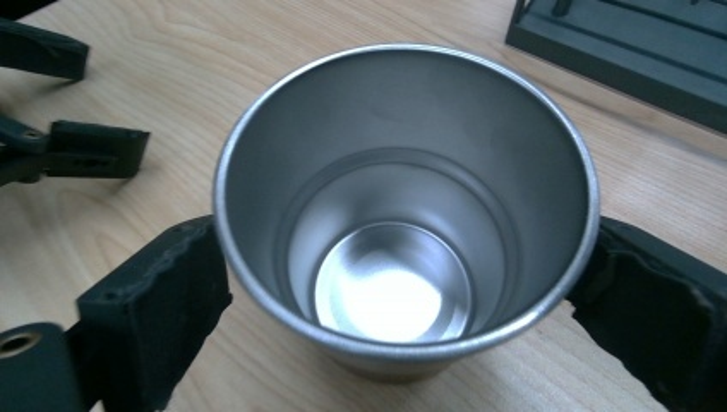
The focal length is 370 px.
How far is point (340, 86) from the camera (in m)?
0.103
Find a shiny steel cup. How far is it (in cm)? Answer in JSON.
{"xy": [407, 187], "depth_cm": 13.8}
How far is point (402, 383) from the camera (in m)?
0.131
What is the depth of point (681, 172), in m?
0.171
